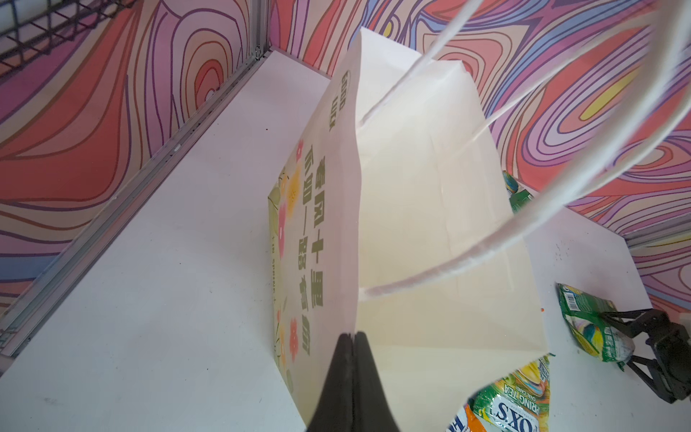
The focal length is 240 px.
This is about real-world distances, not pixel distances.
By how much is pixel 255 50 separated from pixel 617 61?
75.7cm

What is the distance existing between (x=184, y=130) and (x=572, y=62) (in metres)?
0.766

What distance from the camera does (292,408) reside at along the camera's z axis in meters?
0.284

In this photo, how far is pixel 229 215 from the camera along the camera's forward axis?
0.359 m

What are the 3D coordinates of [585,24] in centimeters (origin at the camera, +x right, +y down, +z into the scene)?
(43.8, -32.2, 43.9)

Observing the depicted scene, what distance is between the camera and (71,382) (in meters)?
0.236

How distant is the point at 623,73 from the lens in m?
0.478

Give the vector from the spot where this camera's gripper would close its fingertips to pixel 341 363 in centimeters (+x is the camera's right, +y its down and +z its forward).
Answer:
(-0.2, -0.5, -1.9)

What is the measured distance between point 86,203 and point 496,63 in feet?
2.470

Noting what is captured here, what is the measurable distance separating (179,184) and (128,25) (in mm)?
183

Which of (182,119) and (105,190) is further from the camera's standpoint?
(182,119)

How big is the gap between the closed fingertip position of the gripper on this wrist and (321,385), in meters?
0.025

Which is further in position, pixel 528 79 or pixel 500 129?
pixel 500 129

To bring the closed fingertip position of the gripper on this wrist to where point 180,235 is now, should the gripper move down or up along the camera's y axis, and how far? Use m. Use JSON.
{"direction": "up", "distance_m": 0.022}

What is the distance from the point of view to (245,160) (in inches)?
16.08

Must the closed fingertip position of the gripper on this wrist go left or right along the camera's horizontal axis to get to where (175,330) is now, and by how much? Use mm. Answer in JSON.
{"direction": "left", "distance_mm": 198}

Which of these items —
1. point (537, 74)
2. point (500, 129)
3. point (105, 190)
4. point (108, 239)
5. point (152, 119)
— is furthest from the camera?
point (500, 129)

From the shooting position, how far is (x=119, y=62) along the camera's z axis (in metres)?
0.290

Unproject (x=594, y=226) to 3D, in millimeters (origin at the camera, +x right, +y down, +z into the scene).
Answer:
(722, 38, 699)

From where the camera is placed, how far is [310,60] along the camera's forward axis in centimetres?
59.9

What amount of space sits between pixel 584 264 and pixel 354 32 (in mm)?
760

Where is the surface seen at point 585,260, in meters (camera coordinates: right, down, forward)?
(0.606, 0.114, 0.607)

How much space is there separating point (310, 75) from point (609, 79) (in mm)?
626

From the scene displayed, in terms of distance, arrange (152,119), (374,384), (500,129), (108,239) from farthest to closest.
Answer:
(500,129)
(152,119)
(108,239)
(374,384)

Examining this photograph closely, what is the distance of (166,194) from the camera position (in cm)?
34.2

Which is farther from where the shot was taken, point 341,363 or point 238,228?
point 238,228

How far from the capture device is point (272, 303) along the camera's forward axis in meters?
0.326
